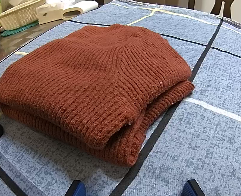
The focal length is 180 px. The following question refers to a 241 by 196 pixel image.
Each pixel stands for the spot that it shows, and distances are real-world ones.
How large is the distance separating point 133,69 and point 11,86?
117mm

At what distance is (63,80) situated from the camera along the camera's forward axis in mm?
149

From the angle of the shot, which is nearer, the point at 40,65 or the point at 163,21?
the point at 40,65

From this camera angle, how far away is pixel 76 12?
0.484m

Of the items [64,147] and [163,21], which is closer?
[64,147]

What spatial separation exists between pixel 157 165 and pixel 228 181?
2.16 inches

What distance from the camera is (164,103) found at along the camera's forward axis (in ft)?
0.503

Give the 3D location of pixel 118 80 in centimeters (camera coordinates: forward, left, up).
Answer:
(14.3, 0.1, 1.3)

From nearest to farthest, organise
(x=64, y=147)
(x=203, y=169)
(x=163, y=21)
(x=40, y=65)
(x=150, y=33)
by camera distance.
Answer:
(x=203, y=169) → (x=64, y=147) → (x=40, y=65) → (x=150, y=33) → (x=163, y=21)

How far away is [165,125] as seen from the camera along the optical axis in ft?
0.491

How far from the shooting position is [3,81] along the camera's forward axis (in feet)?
0.557

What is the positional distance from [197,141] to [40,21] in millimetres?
589

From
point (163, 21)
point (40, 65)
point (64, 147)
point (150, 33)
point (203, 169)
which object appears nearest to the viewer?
point (203, 169)

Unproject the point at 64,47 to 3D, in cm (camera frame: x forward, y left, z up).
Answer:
(20.6, 6.6, 6.3)

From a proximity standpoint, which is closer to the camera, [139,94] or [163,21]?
[139,94]

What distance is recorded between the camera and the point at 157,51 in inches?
7.49

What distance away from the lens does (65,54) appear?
0.192 metres

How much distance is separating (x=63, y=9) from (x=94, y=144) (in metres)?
0.528

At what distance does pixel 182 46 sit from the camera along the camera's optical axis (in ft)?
0.890

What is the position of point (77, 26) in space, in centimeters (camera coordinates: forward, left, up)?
(38.2, 9.5, 16.4)

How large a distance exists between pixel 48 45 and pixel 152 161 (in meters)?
0.182

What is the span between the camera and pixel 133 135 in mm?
121

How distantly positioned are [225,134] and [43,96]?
0.502ft
